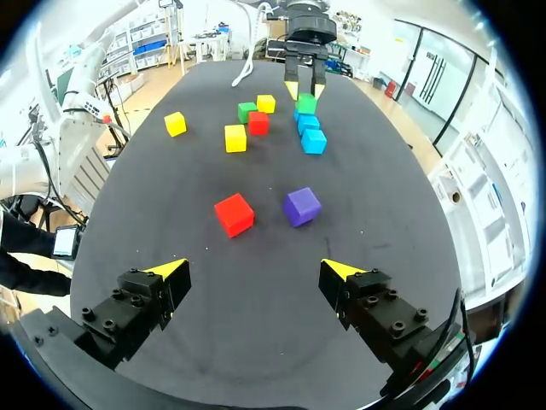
the camera and the purple cube located at 301,207 less than 30 cm apart? yes
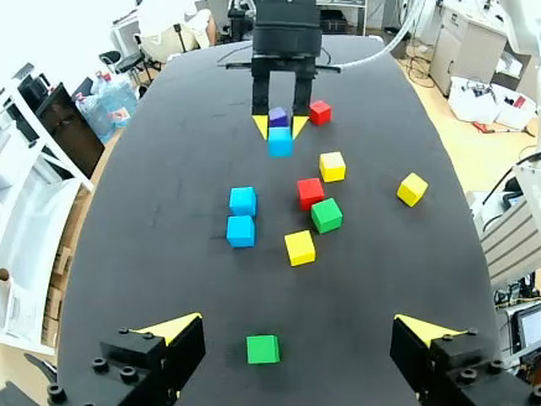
the camera and pixel 238,34 less than 330 cm apart? yes
